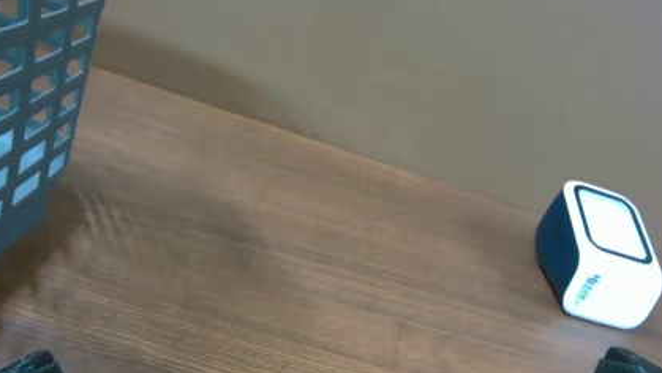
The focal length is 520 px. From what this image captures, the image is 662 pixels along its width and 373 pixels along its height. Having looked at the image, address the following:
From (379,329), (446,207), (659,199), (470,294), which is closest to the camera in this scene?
(379,329)

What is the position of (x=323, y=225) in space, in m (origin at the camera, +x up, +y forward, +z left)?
(-0.036, 0.470, 0.007)

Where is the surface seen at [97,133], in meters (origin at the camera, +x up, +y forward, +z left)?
(0.049, 0.480, 0.218)

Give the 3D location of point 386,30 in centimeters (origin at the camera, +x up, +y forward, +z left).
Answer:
(17.2, 57.0, -6.1)

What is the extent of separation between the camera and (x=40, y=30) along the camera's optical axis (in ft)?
0.793

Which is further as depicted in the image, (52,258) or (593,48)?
(593,48)

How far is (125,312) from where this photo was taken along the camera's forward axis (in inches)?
12.22

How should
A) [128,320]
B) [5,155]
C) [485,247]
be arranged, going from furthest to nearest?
[485,247]
[128,320]
[5,155]

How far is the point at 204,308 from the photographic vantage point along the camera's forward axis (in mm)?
334

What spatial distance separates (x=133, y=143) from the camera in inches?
19.16

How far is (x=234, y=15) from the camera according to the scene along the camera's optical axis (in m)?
0.577

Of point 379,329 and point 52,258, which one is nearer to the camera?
point 52,258

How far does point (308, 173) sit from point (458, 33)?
0.225 m

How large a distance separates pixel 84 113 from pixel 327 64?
0.263 metres

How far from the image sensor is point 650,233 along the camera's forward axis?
65.6cm

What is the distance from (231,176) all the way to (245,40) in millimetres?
185

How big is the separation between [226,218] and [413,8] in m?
0.309

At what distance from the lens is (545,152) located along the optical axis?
61.9cm

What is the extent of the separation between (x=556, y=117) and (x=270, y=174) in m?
0.341

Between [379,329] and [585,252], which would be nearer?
[379,329]

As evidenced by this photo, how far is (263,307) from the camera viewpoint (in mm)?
353

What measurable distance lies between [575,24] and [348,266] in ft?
1.202

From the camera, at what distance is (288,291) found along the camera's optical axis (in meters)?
0.375
